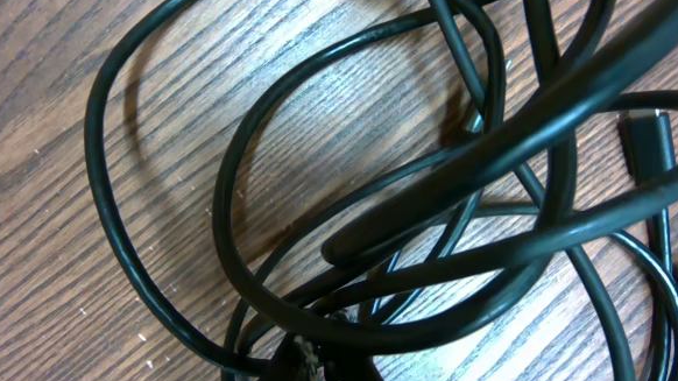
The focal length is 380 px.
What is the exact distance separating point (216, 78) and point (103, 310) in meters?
0.093

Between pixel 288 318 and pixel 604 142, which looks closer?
pixel 288 318

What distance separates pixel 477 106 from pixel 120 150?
124mm

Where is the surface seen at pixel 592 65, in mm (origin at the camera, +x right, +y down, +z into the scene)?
(32, -16, 48)

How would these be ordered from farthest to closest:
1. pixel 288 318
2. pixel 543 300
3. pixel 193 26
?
pixel 543 300 > pixel 193 26 > pixel 288 318

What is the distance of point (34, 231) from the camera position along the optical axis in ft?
0.423

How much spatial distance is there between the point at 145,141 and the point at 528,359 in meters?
0.165

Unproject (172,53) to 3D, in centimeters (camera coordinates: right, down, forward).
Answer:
(-5.6, -4.6, 12.6)

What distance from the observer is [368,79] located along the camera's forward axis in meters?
0.131

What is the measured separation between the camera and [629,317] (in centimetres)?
14.9

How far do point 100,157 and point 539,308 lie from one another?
0.166m

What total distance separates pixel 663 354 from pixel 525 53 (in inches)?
5.06

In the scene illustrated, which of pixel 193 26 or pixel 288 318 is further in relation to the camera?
pixel 193 26

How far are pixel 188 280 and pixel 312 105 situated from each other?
77 mm

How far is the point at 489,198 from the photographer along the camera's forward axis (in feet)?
0.459

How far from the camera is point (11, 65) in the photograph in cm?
12.2

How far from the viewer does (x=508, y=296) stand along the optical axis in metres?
0.064

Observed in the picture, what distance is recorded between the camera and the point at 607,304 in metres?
0.146

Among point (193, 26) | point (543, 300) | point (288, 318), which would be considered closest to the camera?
point (288, 318)

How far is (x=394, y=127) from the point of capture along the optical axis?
134 millimetres

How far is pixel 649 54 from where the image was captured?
46mm

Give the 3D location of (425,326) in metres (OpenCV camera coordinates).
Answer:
(0.015, 0.024, 0.067)
